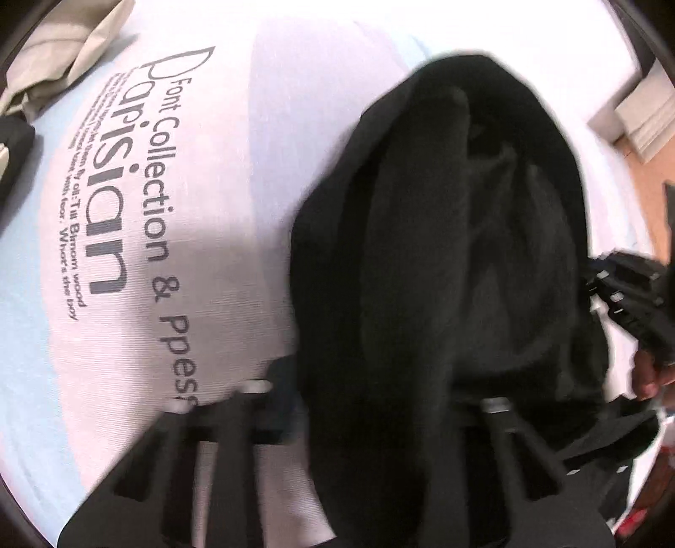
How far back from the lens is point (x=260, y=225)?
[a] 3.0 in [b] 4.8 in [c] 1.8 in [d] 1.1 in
b
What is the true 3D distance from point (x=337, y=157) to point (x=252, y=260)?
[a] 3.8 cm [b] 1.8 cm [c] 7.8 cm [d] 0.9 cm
c
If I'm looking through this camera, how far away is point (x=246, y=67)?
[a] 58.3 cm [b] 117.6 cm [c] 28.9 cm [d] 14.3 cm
d
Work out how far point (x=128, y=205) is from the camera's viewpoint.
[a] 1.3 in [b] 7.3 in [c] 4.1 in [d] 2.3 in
c
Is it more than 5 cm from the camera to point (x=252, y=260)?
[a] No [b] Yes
b
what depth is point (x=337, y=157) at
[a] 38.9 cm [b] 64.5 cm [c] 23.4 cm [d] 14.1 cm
d
